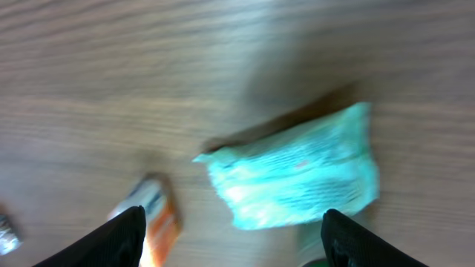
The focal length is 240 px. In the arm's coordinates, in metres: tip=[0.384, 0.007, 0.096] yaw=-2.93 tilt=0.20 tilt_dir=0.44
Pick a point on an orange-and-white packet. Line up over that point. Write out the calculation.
Orange-and-white packet: pixel (151, 193)
Where the gripper would land: (262, 117)
Error right in the picture ≈ -0.099 m
Error up in the picture ≈ -0.081 m
Picture right, in the arm's axes = (cos(yaw), sin(yaw)) = (cos(-2.93), sin(-2.93)) = (-0.978, -0.210)
Picture up, in the arm's axes = (-sin(yaw), cos(yaw)) = (0.210, -0.978)
Move = error right × picture right + error up × picture up = -0.099 × (-0.978, -0.210) + (-0.081) × (0.210, -0.978) = (0.080, 0.100) m
New position = tip + move = (0.384, 0.007) + (0.080, 0.100) = (0.464, 0.107) m
Distance to move = √(0.080² + 0.100²) = 0.128 m
Lined up already (within 0.02 m)? 0.128 ≥ 0.02, so no
